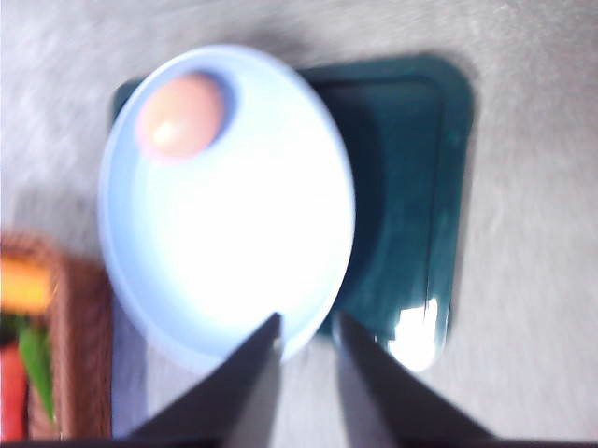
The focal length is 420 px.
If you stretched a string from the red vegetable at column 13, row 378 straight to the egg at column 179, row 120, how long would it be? 31.7 cm
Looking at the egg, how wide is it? 4.9 cm
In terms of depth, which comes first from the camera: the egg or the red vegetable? the egg
